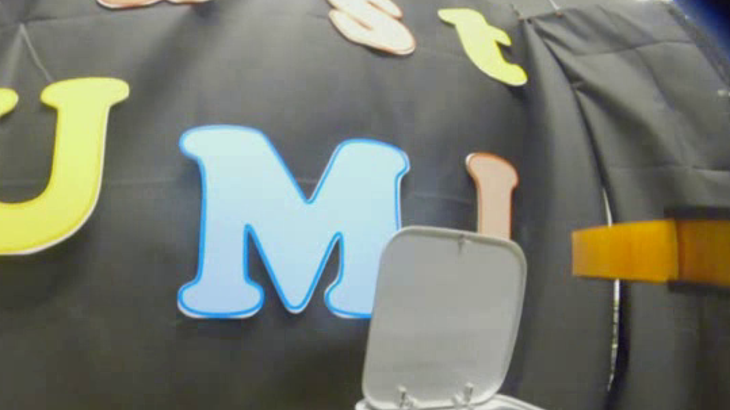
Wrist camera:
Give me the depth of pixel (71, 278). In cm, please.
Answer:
48.7 centimetres.
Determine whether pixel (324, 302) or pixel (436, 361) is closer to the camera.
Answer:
Pixel (436, 361).
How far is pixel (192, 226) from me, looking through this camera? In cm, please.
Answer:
57.1 centimetres.
